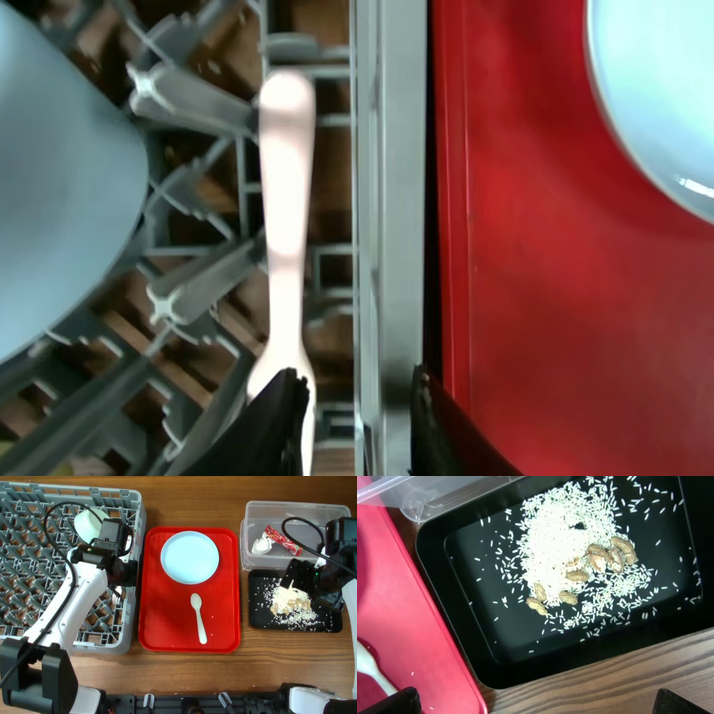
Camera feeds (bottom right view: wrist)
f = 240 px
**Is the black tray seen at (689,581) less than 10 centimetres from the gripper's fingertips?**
Nope.

